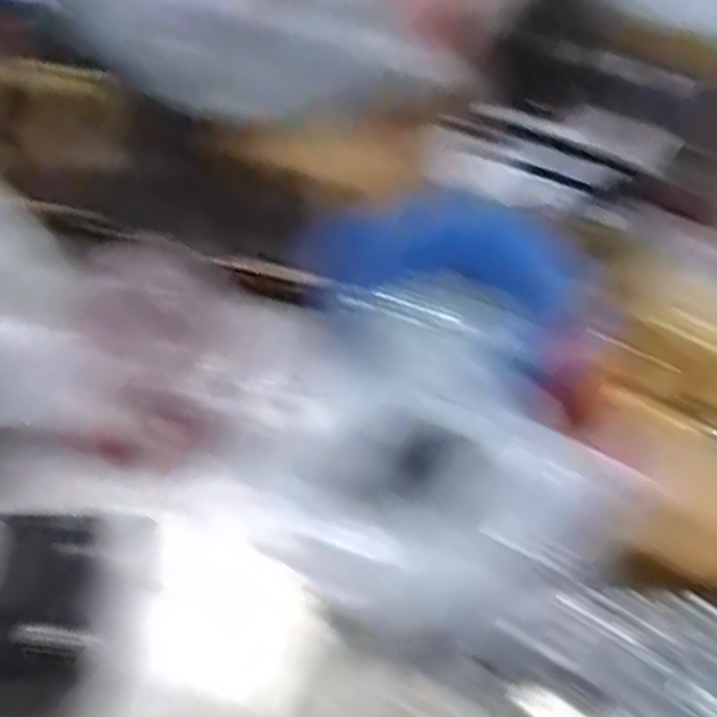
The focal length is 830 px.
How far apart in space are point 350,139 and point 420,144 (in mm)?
60

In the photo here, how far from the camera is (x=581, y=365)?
1.741ft

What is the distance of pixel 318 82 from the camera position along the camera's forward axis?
1.902 ft

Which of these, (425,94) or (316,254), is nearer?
(316,254)

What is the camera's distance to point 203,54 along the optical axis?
1.790 feet

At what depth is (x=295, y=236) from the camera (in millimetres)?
563

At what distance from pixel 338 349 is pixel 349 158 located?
168mm

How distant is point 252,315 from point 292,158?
0.131 m

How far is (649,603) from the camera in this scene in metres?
0.410

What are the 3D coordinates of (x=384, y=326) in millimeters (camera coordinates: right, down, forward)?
(16, -21, 552)

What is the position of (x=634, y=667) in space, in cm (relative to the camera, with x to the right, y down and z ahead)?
(13.2, 14.9, 39.2)

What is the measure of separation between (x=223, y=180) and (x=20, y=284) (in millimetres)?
157

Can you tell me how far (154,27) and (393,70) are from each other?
0.167 m

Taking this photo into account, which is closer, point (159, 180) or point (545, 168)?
point (159, 180)

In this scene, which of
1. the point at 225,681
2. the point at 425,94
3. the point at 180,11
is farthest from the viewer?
the point at 425,94

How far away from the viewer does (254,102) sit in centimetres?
56.7

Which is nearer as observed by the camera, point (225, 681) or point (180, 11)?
point (225, 681)

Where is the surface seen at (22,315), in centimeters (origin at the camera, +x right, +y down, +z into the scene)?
(-18.9, -2.4, 46.2)

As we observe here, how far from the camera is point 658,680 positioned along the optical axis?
38.7cm

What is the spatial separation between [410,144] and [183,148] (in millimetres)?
176

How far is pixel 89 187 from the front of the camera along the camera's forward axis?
56.4cm

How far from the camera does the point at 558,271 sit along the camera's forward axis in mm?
537

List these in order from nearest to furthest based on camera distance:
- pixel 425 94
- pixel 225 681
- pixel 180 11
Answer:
pixel 225 681 → pixel 180 11 → pixel 425 94
